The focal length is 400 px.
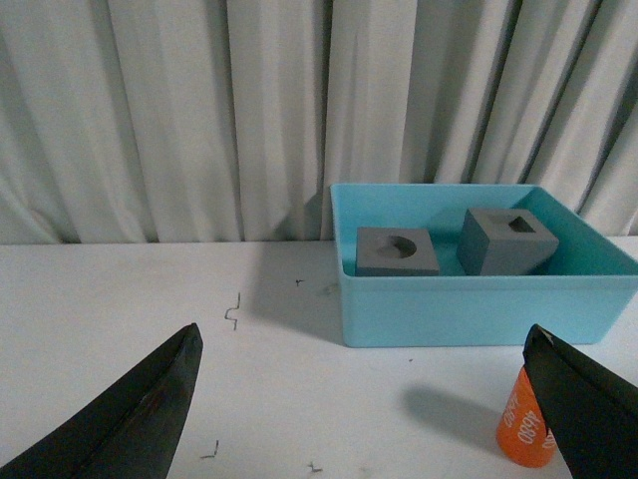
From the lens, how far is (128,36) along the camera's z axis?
453 mm

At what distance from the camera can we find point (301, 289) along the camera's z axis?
536mm

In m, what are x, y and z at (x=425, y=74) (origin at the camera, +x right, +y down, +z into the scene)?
(0.139, -0.223, 0.518)

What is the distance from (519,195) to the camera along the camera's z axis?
60.3 centimetres

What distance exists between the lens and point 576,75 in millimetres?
527

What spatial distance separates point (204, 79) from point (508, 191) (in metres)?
0.459

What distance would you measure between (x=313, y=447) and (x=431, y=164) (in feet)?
1.402

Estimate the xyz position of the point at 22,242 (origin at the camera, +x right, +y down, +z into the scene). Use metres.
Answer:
(-0.468, -0.004, 0.622)

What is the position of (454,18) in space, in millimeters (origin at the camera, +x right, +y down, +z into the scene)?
(166, -278, 484)

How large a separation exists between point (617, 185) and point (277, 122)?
1.768 feet

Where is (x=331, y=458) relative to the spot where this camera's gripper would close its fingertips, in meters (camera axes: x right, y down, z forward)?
(0.002, 0.161, 0.236)

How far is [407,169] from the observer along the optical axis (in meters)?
0.593

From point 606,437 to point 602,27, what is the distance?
23.44 inches

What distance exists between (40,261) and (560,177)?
0.800 meters

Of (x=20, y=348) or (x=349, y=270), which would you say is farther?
(x=349, y=270)

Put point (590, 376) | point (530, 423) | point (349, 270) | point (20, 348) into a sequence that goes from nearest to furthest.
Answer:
point (590, 376) → point (530, 423) → point (20, 348) → point (349, 270)

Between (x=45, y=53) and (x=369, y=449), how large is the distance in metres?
0.550

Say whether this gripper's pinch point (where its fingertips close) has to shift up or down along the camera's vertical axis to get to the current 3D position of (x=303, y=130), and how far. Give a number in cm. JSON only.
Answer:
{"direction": "up", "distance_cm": 17.6}

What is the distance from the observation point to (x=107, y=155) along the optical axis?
0.538 m

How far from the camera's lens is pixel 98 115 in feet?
1.662

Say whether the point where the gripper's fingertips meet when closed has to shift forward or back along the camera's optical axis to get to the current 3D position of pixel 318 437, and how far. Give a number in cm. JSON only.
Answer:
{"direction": "forward", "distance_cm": 25.3}

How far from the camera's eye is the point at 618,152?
23.27 inches

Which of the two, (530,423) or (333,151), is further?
(333,151)

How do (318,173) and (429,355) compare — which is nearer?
(429,355)

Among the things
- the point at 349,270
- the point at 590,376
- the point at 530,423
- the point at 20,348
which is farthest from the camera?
the point at 349,270

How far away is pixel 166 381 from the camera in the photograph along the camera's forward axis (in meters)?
0.081

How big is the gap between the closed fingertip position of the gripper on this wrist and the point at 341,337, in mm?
370
